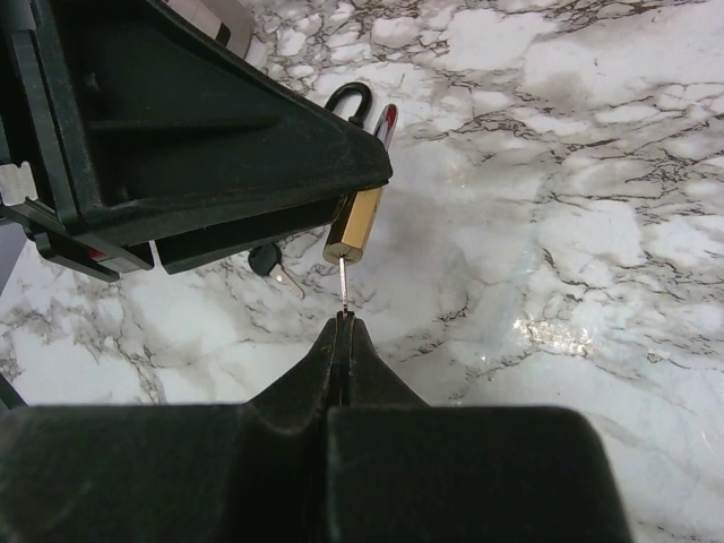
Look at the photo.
How far off is the spot at pixel (686,155) from whoever took this picture?
[A] 0.383 m [B] 0.184 m [C] 0.088 m
-> [B] 0.184 m
Estimate the distance between the camera and the spot at pixel (408,380).
[A] 0.129 m [B] 0.219 m
-> [B] 0.219 m
what is distance of the spot at pixel (649,517) to the camera
[A] 0.158 m [B] 0.050 m [C] 0.073 m [D] 0.108 m
-> [A] 0.158 m
If you measured straight from the spot at pixel (391,257) to the spot at pixel (670,235) with a ruler, what would you get?
[A] 0.184 m [B] 0.087 m [C] 0.127 m [D] 0.268 m
-> [C] 0.127 m
For this image, is the camera closer to the spot at pixel (670,235) or not, when compared with the spot at pixel (391,257)?
[A] Yes [B] No
-> [A] Yes
Can you tell how far the spot at pixel (529,294) is from the camera?
[A] 0.325 m [B] 0.201 m
-> [B] 0.201 m
How far away does the spot at pixel (534,385) sit from the point where this was shot?
[A] 0.091 m [B] 0.189 m [C] 0.395 m [D] 0.823 m
-> [B] 0.189 m
